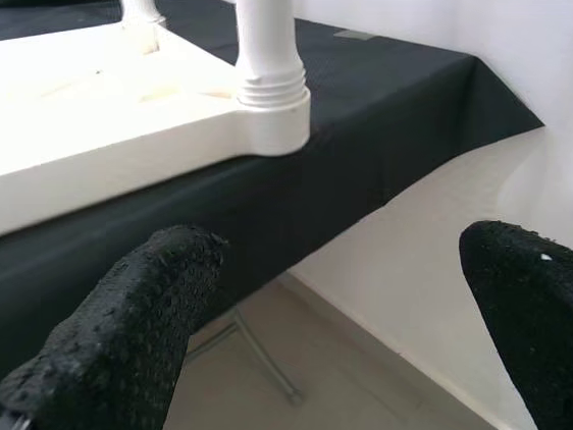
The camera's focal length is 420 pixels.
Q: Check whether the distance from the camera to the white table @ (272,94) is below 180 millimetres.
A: No.
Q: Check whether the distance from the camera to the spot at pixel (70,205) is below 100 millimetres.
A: No.
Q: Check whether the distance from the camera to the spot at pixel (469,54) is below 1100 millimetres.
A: Yes.
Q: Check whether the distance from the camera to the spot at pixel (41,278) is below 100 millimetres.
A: No.
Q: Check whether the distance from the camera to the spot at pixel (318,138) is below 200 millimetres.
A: No.
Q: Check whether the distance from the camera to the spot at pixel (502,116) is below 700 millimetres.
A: Yes.
